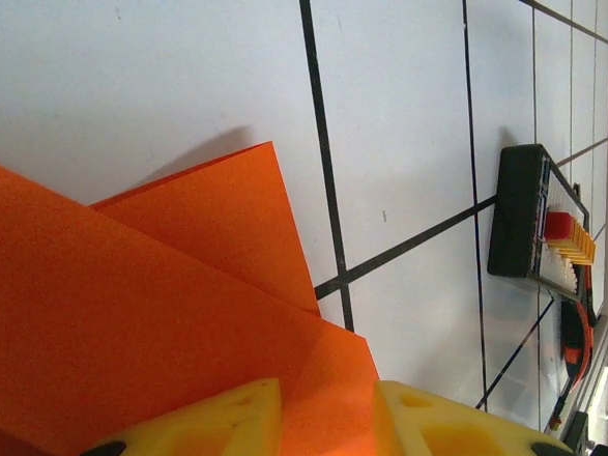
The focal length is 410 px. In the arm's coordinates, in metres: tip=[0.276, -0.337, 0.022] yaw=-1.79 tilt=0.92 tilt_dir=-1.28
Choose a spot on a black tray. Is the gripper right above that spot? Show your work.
Black tray: pixel (515, 218)
Spot straight below the gripper: (309, 395)
Offset right in the picture: about 0.148 m
Offset up in the picture: about 0.044 m
Picture right, in the arm's axes = (cos(yaw), sin(yaw)) = (cos(-1.79), sin(-1.79)) = (-0.217, -0.976)
Picture up, in the arm's axes = (-sin(yaw), cos(yaw)) = (0.976, -0.217)
Move = offset right * picture right + offset up * picture up = 0.148 * (-0.217, -0.976) + 0.044 * (0.976, -0.217) = (0.011, -0.154) m
Target = tip + move = (0.276, -0.337) + (0.011, -0.154) = (0.287, -0.491) m
Distance to move = sqrt(0.011^2 + (-0.154)^2) = 0.154 m
Lined up (within 0.02 m)? 0.154 >= 0.02, so no
